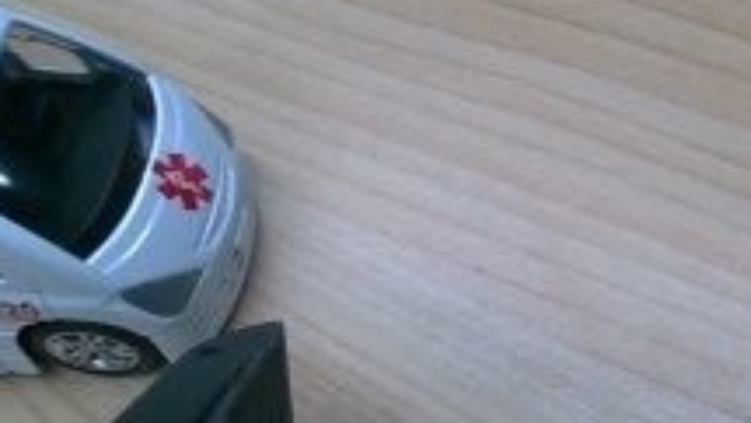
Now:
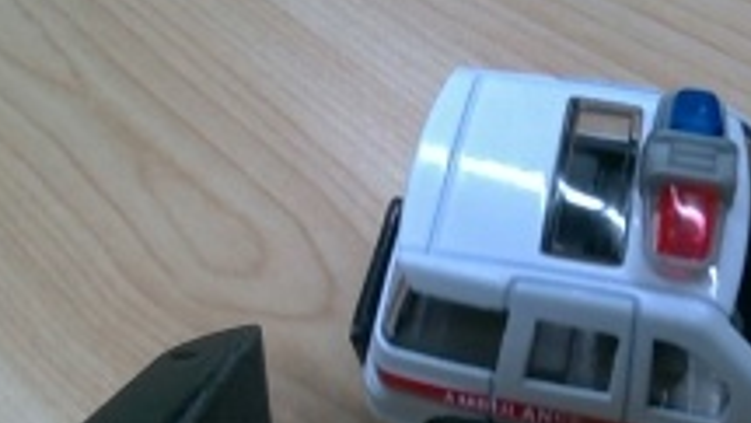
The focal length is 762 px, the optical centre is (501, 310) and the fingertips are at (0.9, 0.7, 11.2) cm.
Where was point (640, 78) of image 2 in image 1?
[88, 27]
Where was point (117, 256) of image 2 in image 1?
out of view
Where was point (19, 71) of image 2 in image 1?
out of view
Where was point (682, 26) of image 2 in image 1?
out of view
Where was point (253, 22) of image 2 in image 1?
out of view
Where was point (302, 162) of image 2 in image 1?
out of view
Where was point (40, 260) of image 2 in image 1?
out of view
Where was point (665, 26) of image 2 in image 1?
out of view
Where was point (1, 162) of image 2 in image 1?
out of view
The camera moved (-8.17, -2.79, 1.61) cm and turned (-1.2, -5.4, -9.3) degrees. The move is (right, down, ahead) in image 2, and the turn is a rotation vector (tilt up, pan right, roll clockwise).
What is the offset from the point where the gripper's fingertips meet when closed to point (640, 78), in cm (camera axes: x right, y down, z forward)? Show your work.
Same point in image 1: (88, 27)
Lens distortion: small
Without the rotation = (88, 27) rotated by (1.2, 5.4, 9.3) degrees = (223, -34)
Shift in x = 223 - 640 = -417 px
Pixels from centre = 223 - 501 = -278 px
Depth = (focal length · move right - pixels from centre · move ahead) / shift = (762 · (-8.17) - (-278) · 1.61) / (-417) = (-6225.54 - (-447.58)) / (-417) = -5777.96 / (-417) = 13.9 cm
Right of the camera = (x - centre x) · depth / focal length = (640 - 501) · 13.9 / 762 = 2.5 cm
Down from the camera = (y - centre y) · depth / focal length = (78 - 310) · 13.9 / 762 = -4.2 cm
From the fingertips = (right, down, depth) - fingertips = (2.5, -4.2, 13.9) - (0.9, 0.7, 11.2) = (1.6, -4.9, 2.7) cm
Between the fingers? no
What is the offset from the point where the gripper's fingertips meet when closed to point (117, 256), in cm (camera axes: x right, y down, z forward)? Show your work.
Same point in image 1: out of view, so can't triangulate
Estimated depth ≈ 11.8 cm
Right of the camera = (x - centre x) · depth / focal length = (117 - 501) · 11.8 / 762 = -5.9 cm
Down from the camera = (y - centre y) · depth / focal length = (256 - 310) · 11.8 / 762 = -0.8 cm
From the fingertips = (right, down, depth) - fingertips = (-5.9, -0.8, 11.8) - (0.9, 0.7, 11.2) = (-6.8, -1.5, 0.6) cm
Between the fingers? no
